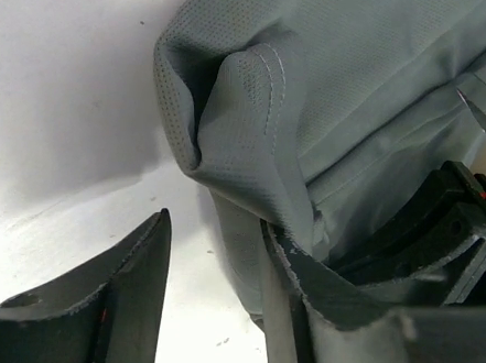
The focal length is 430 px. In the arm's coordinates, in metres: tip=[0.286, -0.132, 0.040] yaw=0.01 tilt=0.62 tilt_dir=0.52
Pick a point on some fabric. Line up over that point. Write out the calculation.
Fabric: at (310, 68)
Where the gripper would land: (173, 177)
Gap right in the image: about 0.059 m
Gap up in the image: about 0.037 m
Image right, in the arm's axes = (cos(yaw), sin(yaw)) = (cos(0.01), sin(0.01)) = (1.000, 0.010)
Image up, in the arm's axes = (-sin(yaw), cos(yaw)) = (-0.010, 1.000)
Move = gap right * image right + gap up * image up = 0.059 * (1.000, 0.010) + 0.037 * (-0.010, 1.000) = (0.059, 0.038) m
New position = tip + move = (0.286, -0.132) + (0.059, 0.038) = (0.345, -0.094) m
Length of the move = sqrt(0.059^2 + 0.038^2) = 0.070 m
Lined up to begin with (within 0.02 m)? 0.070 >= 0.02, so no
